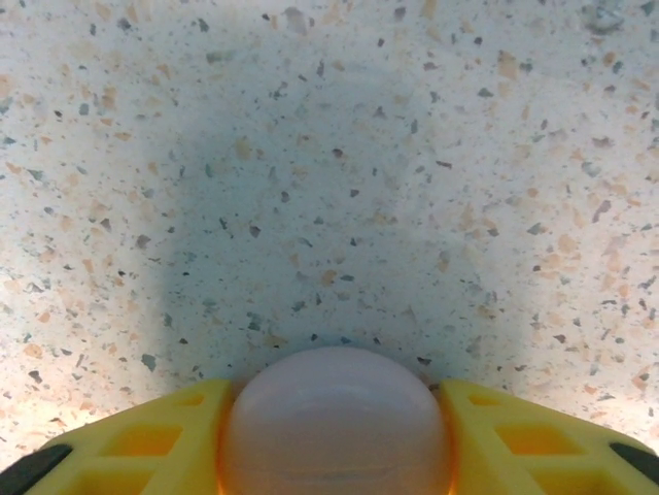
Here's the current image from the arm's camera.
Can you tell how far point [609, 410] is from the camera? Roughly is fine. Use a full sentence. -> Along the camera's viewing axis, point [609, 410] is 10 centimetres out.
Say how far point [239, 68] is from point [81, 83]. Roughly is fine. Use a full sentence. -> The distance of point [239, 68] from point [81, 83] is about 3 centimetres.
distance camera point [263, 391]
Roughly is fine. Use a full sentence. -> The distance between the lens and point [263, 391] is 8 centimetres.
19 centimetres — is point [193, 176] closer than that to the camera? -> Yep
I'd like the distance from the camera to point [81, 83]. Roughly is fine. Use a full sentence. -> Relative to the camera, point [81, 83] sits at a depth of 8 centimetres.
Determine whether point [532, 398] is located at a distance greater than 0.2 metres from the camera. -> Nope
